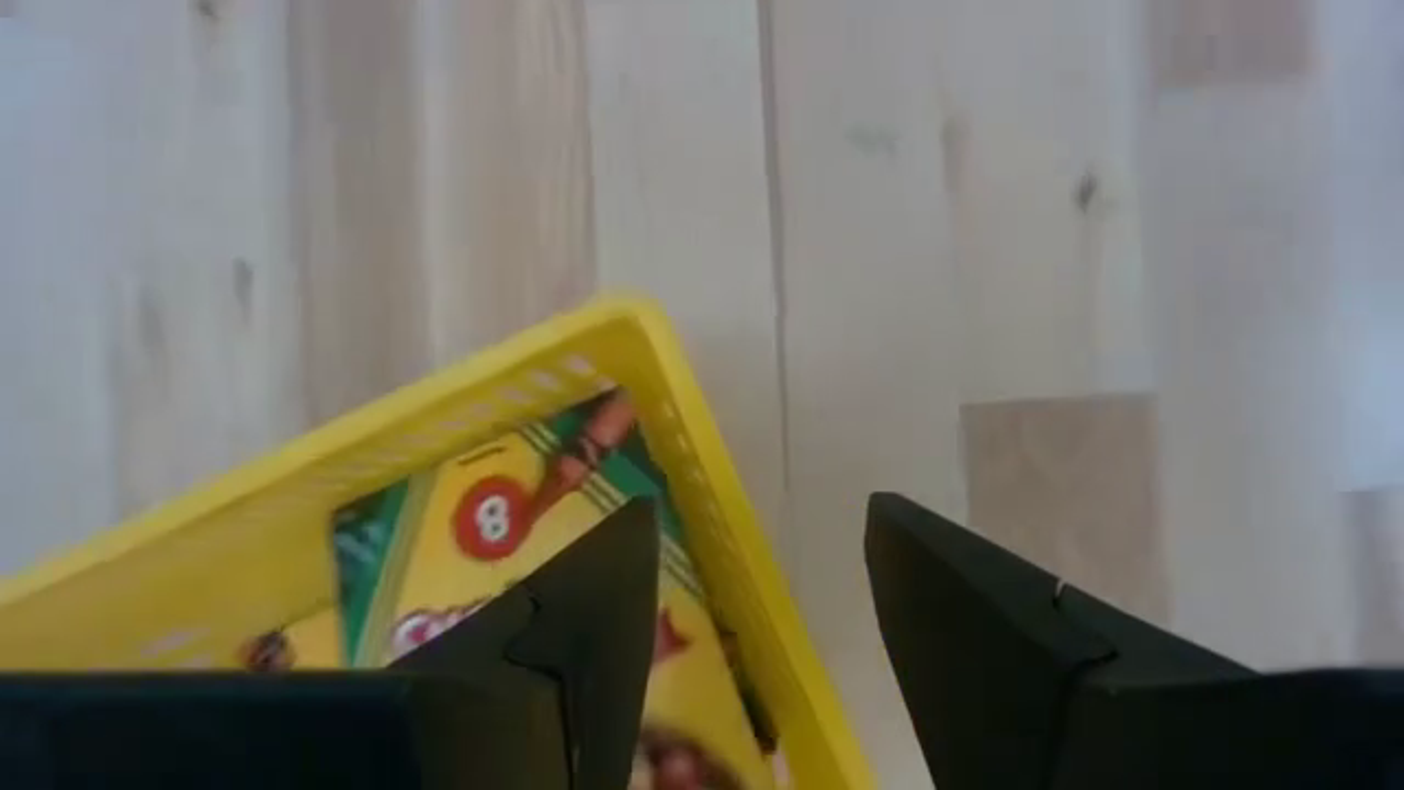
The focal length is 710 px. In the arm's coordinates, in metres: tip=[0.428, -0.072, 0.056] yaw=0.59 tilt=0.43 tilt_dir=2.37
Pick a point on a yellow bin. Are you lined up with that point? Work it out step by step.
Yellow bin: pixel (211, 569)
Where the gripper would land: (774, 499)
Gap right in the picture: about -0.110 m
Gap up in the picture: about -0.012 m
Picture right, in the arm's axes = (cos(yaw), sin(yaw)) = (cos(0.59), sin(0.59)) = (0.831, 0.556)
Picture up, in the arm's axes = (-sin(yaw), cos(yaw)) = (-0.556, 0.831)
Move = gap right * picture right + gap up * picture up = -0.110 * (0.831, 0.556) + (-0.012) * (-0.556, 0.831) = (-0.085, -0.071) m
New position = tip + move = (0.428, -0.072) + (-0.085, -0.071) = (0.343, -0.143) m
Length of the move = sqrt((-0.085)^2 + (-0.071)^2) = 0.111 m
Lined up (within 0.02 m)? 0.111 >= 0.02, so no
